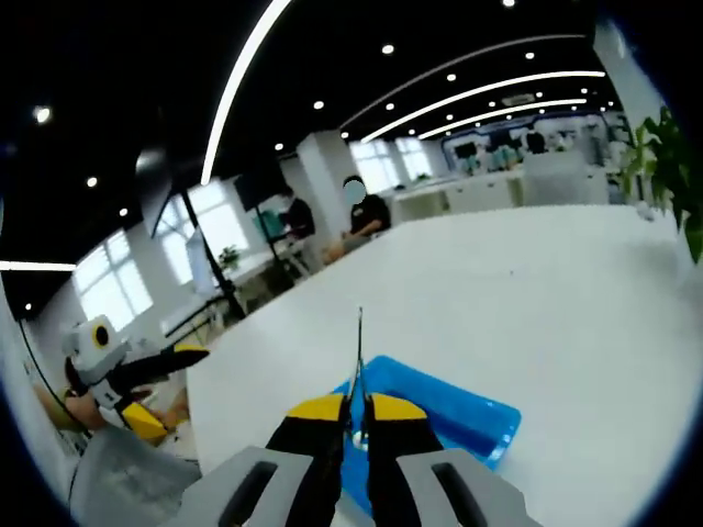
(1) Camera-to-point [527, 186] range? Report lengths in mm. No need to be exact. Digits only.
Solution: 1018
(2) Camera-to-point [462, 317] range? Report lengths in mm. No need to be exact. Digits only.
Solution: 331
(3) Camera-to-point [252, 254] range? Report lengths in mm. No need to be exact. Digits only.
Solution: 3664
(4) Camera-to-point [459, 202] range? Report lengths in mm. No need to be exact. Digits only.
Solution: 2336
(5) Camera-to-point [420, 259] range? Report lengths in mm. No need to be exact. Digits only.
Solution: 627
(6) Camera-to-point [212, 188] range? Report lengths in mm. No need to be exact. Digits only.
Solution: 3190
